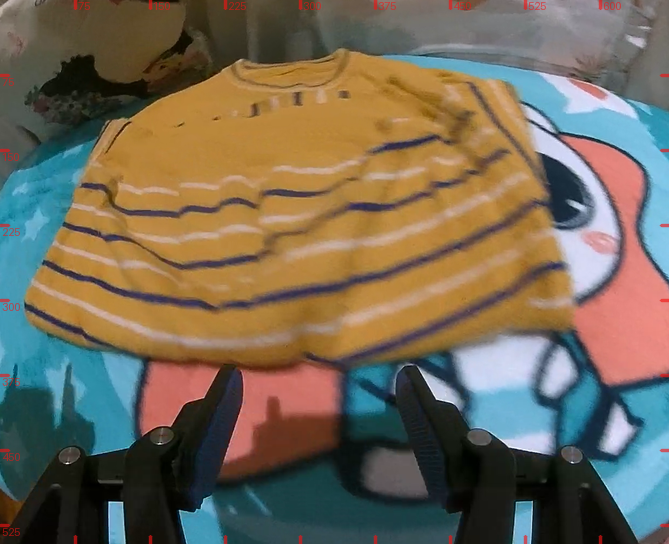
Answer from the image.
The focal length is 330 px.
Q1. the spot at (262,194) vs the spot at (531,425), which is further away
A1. the spot at (262,194)

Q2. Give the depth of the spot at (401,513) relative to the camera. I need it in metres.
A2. about 0.141 m

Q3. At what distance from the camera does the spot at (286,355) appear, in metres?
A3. about 0.167 m

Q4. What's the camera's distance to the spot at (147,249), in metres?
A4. about 0.202 m

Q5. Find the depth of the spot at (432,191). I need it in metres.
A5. about 0.203 m

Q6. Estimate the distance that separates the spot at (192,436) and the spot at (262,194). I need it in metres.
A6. about 0.161 m

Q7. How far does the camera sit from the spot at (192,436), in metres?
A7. about 0.073 m

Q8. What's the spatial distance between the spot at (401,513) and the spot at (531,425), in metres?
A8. about 0.090 m

